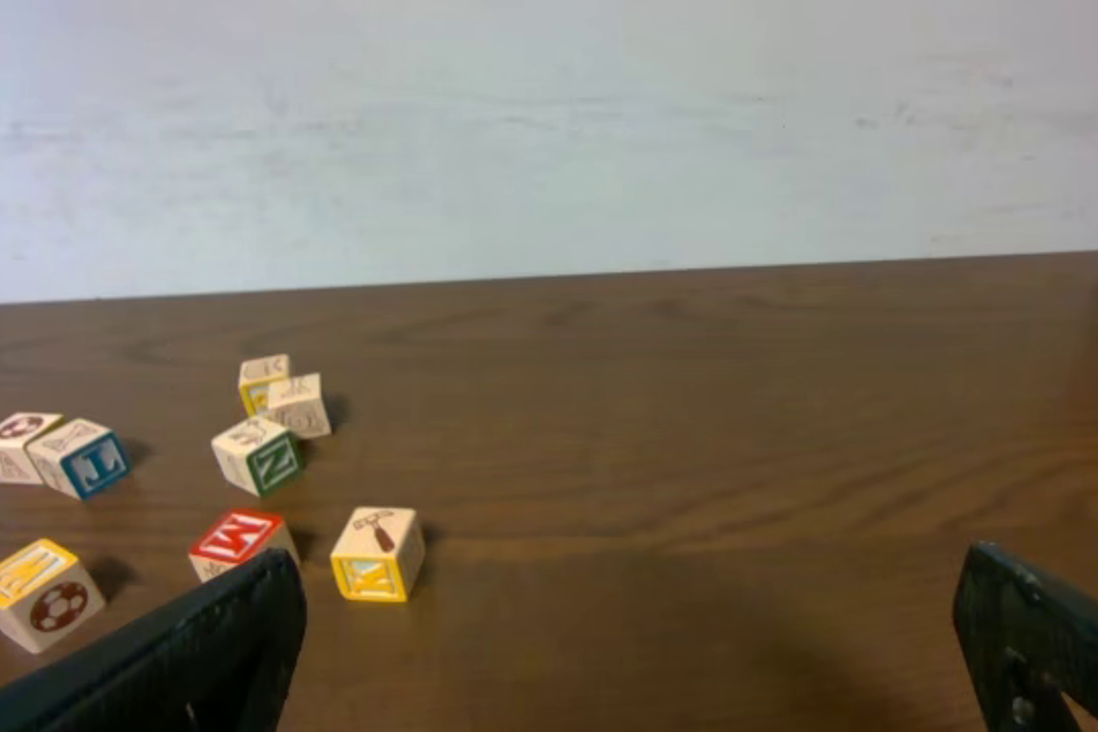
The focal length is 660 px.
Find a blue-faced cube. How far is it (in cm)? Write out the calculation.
Pixel: (78, 454)
Opposite edges: (61, 425), (98, 491)
Size in the image = √((98 − 61)² + (491 − 425)²) = 76 px
Actual size ≈ 4.1 cm
Distance from the camera = focal length × actual size / size in the image = 660 × 4.1 / 76 = 35.6 cm
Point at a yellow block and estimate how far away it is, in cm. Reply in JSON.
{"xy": [15, 578], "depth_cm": 27.5}
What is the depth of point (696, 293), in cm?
57.6
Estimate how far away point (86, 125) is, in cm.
50.9
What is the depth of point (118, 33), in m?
0.48
